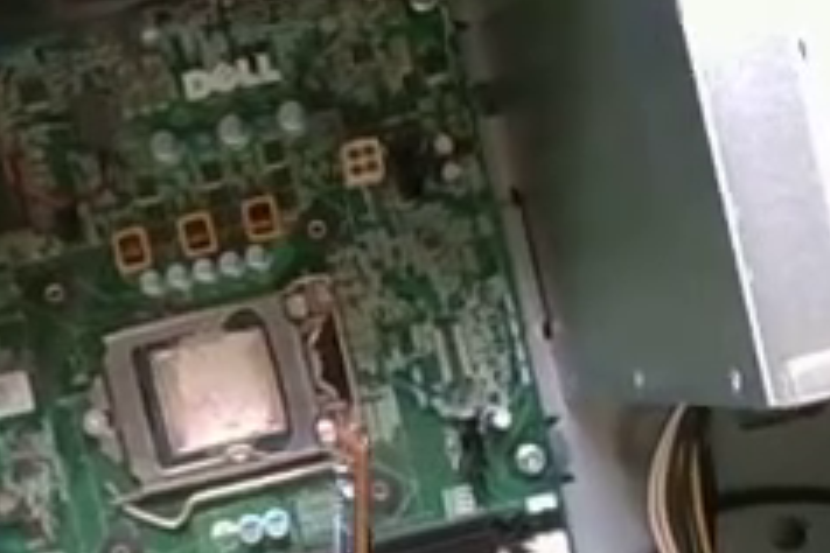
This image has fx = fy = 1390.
Does the processor socket at (x=222, y=393) stretch wider than 3 inches? Answer yes or no.

No

